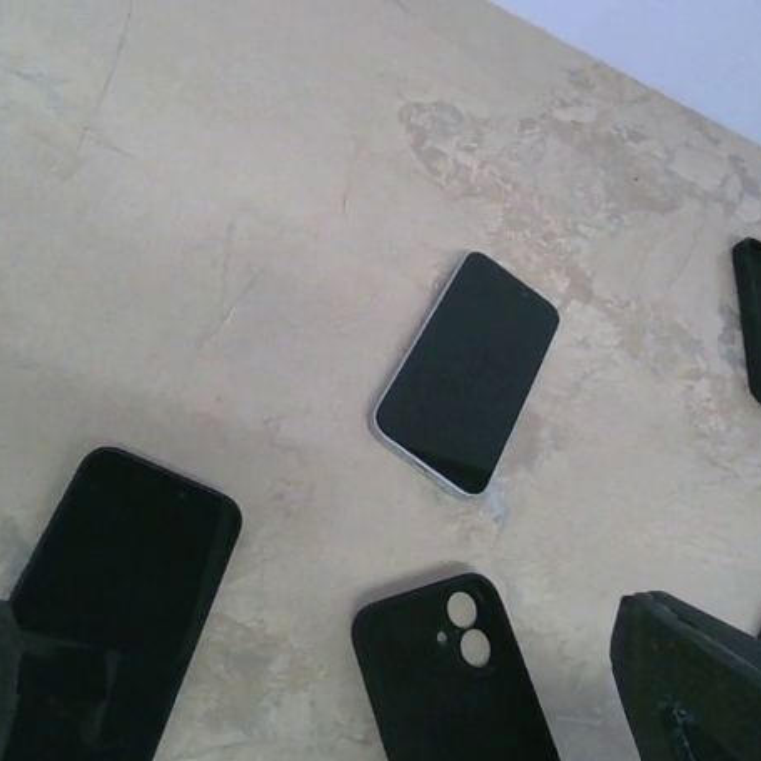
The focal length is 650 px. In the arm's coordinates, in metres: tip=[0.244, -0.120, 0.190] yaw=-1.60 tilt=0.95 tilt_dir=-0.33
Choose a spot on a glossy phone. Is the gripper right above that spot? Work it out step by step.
Glossy phone: pixel (129, 576)
Spot straight below the gripper: (139, 682)
Offset right in the image ~ -0.008 m
Offset up in the image ~ 0.038 m
Image right, in the arm's axes = (cos(yaw), sin(yaw)) = (cos(-1.60), sin(-1.60)) = (-0.029, -1.000)
Image up, in the arm's axes = (-sin(yaw), cos(yaw)) = (1.000, -0.029)
Move = offset right * image right + offset up * image up = -0.008 * (-0.029, -1.000) + 0.038 * (1.000, -0.029) = (0.038, 0.007) m
Target = tip + move = (0.244, -0.120) + (0.038, 0.007) = (0.282, -0.113) m
Length of the move = sqrt(0.038**2 + 0.007**2) = 0.039 m
Lined up (within 0.02 m)? 0.039 >= 0.02, so no
